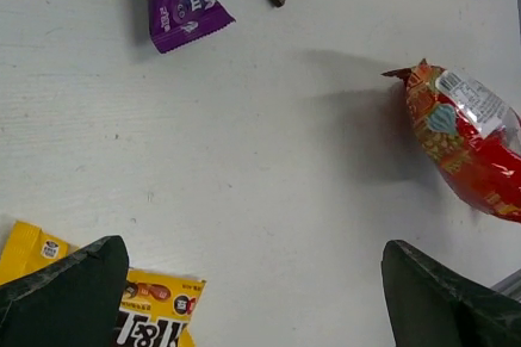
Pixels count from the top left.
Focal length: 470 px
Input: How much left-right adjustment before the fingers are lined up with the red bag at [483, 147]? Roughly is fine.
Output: right by 18cm
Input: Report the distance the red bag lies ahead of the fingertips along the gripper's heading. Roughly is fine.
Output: roughly 19cm
